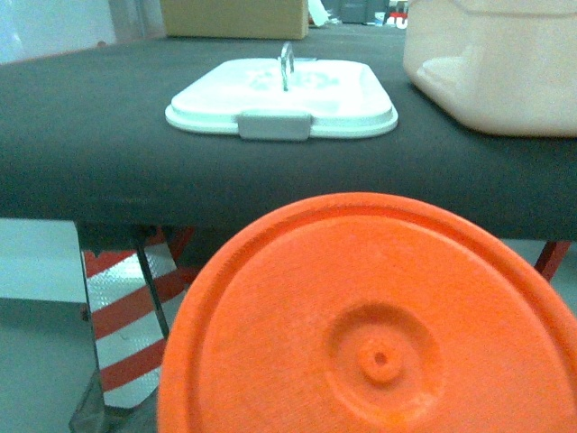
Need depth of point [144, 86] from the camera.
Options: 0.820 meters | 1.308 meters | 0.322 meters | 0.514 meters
0.514 meters
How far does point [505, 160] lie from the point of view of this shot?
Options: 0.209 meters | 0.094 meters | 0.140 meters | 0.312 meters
0.312 meters
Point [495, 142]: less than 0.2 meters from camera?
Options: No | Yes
No
